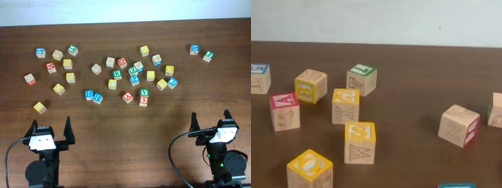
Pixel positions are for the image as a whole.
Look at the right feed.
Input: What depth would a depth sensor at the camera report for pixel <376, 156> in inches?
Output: 15 inches
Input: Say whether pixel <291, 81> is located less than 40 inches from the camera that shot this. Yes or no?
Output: yes
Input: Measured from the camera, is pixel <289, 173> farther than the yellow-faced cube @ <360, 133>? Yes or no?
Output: no
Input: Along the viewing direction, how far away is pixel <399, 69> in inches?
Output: 22 inches
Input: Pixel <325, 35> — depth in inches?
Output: 24 inches
